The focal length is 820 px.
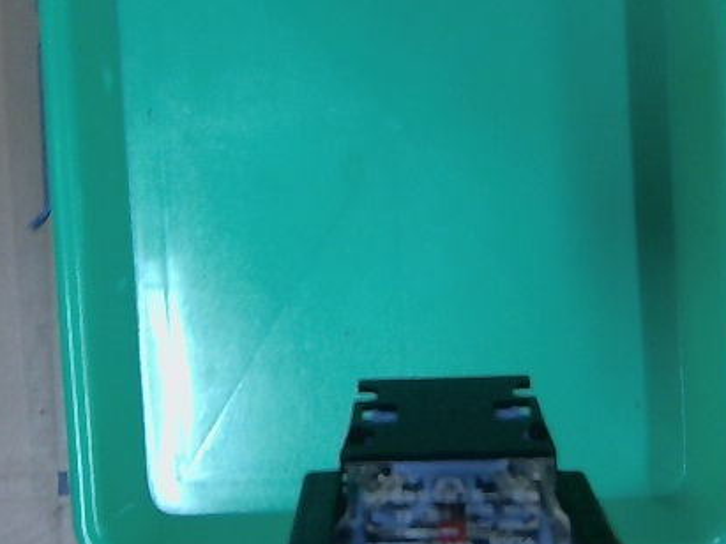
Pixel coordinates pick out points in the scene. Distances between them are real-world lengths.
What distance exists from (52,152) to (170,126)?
0.146ft

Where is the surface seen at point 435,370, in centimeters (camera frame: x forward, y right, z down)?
(32.3, 2.8, 3.8)

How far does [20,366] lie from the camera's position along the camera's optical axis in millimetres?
333

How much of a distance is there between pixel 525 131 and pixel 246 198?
11.1 centimetres

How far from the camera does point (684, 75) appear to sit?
30.0 centimetres

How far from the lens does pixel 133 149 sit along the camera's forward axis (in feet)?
1.05

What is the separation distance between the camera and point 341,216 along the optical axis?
1.047ft

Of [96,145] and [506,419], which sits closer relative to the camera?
[506,419]

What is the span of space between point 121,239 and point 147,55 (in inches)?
2.83

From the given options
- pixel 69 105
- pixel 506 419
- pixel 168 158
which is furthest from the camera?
pixel 168 158

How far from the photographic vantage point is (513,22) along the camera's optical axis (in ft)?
1.02

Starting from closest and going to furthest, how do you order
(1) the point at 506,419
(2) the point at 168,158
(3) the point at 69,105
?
(1) the point at 506,419
(3) the point at 69,105
(2) the point at 168,158

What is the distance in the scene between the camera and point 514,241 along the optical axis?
317 millimetres

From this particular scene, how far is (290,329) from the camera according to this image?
324mm

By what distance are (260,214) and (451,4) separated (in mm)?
110

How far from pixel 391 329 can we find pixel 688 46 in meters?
0.15

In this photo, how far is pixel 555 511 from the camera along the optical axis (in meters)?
0.12

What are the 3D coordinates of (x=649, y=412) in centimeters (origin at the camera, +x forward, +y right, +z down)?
(31.9, 11.1, 5.4)

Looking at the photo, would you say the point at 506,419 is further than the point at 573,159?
No

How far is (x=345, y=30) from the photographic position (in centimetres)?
31.3

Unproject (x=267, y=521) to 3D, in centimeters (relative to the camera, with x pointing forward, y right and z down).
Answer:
(32.6, -3.7, 9.7)

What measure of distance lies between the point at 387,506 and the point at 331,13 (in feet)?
0.75
